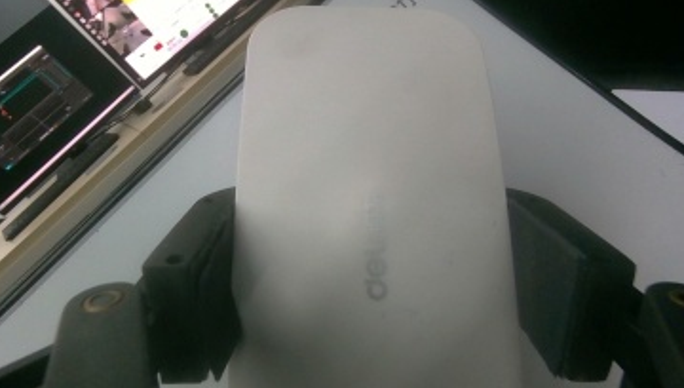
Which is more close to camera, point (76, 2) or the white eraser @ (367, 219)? white eraser @ (367, 219)
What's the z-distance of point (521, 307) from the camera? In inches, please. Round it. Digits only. 3
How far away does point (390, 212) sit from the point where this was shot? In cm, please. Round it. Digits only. 9
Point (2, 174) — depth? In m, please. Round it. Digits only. 1.28
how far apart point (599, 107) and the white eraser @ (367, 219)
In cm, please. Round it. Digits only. 9
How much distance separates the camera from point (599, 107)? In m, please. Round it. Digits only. 0.13
